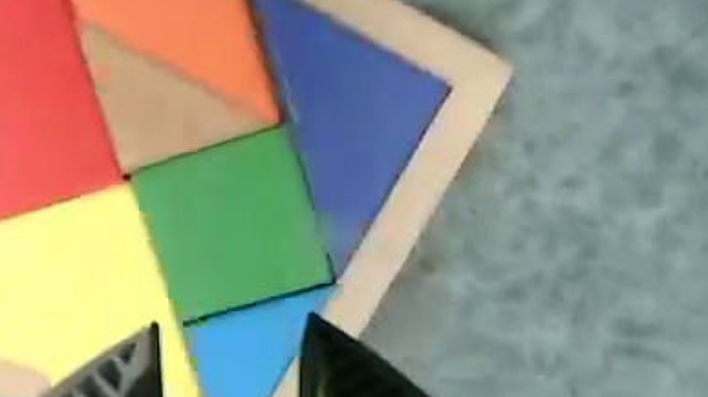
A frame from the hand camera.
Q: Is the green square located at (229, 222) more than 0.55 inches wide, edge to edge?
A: yes
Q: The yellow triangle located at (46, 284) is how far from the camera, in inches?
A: It's roughly 6.7 inches from the lens.
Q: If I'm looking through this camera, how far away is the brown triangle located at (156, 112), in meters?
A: That's 0.163 meters.
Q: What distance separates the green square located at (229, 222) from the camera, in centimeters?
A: 16.7 centimeters, roughly.
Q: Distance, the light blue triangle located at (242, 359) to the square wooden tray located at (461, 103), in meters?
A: ~0.067 meters
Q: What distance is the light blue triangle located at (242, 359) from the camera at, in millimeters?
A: Approximately 171 millimeters.
